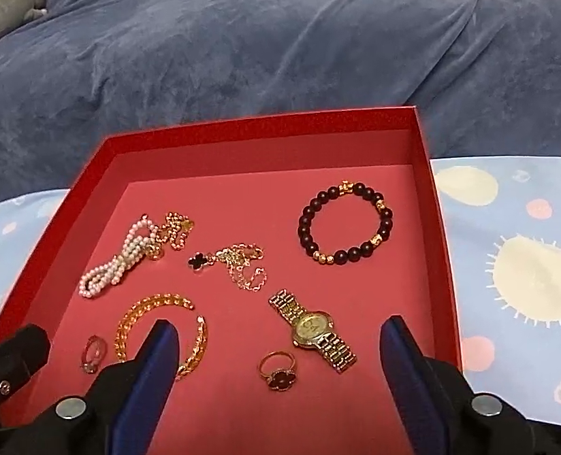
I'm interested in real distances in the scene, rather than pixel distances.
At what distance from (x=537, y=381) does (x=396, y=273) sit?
0.102m

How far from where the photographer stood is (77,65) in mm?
707

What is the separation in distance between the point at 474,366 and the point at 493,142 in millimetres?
592

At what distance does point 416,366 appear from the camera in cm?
9.3

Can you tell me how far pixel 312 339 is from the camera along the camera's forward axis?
207 mm

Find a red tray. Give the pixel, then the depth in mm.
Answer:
(447, 290), 170 mm

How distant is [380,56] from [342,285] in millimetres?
516

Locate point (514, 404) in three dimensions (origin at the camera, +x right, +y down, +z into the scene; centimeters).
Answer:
(11.4, 8.7, 16.8)

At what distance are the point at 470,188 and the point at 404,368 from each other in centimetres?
21.8

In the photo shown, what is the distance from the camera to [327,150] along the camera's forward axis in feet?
0.970

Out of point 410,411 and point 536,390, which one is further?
point 536,390

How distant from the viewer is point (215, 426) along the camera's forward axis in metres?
0.192

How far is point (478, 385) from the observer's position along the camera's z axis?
180mm

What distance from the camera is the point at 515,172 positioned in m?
0.280

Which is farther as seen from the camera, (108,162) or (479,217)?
(108,162)

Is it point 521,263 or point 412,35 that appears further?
point 412,35

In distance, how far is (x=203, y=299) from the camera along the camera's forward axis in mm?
248

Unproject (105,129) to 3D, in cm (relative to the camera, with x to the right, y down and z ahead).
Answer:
(-34.6, -19.2, 76.1)

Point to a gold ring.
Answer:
(278,368)
